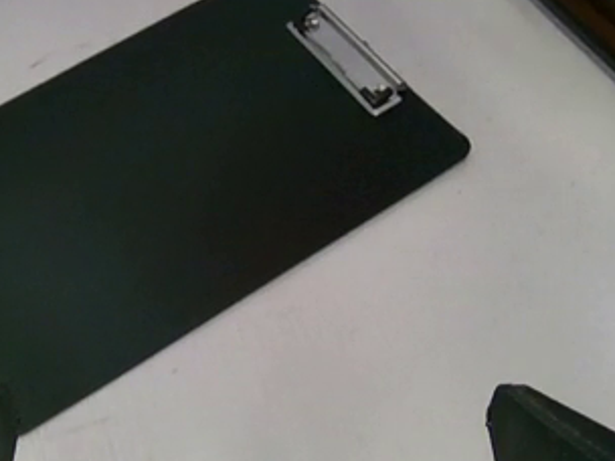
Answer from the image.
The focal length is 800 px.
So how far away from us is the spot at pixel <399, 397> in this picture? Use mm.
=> 395 mm
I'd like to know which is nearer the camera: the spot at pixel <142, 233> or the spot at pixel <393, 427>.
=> the spot at pixel <393, 427>
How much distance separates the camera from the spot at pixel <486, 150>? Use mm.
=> 475 mm
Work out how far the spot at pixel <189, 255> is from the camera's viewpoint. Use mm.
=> 445 mm
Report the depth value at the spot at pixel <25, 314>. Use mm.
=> 429 mm
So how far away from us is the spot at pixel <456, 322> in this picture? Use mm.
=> 416 mm
